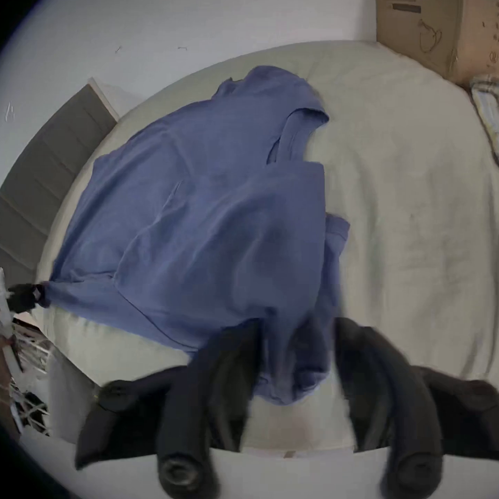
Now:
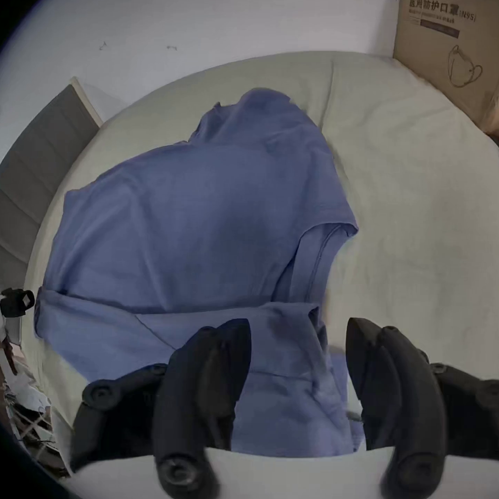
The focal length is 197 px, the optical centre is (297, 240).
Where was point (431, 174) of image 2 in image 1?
[392, 98]
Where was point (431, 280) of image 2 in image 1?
[391, 145]
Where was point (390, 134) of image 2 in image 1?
[359, 80]
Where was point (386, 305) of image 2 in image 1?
[352, 156]
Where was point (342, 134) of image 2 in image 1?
[321, 83]
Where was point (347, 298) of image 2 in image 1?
[320, 152]
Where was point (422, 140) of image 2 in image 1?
[387, 83]
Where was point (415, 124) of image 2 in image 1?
[383, 75]
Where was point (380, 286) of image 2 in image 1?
[346, 146]
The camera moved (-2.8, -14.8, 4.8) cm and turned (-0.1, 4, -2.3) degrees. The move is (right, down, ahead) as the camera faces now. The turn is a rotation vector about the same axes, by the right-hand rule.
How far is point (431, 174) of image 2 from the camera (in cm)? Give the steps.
Match in image 1: (392, 98)
Lens distortion: too large to triangulate
Estimated depth: about 21.8 cm
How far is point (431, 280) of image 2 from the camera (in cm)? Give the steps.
Match in image 1: (391, 145)
Lens distortion: too large to triangulate
Estimated depth: about 16.1 cm
